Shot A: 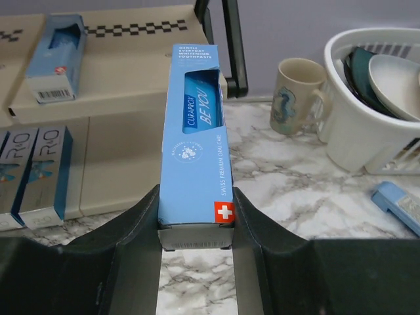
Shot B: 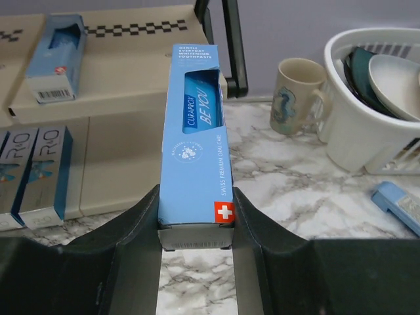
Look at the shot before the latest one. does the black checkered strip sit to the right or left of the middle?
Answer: left
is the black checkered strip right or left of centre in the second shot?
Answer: left
